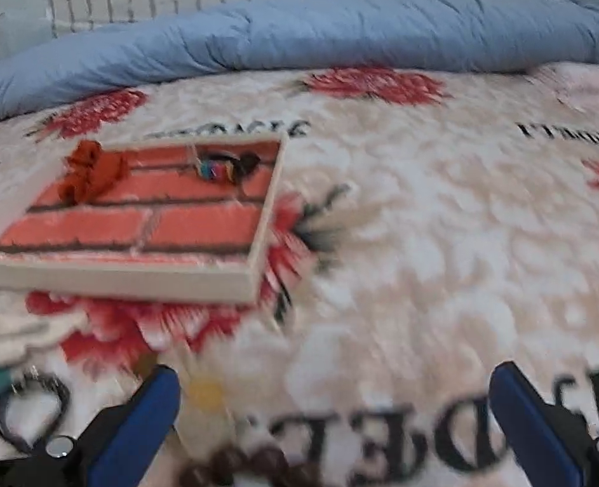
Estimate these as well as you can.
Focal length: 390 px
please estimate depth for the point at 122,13 around 1053mm
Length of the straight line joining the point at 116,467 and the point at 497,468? around 179mm
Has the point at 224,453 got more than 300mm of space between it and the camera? no
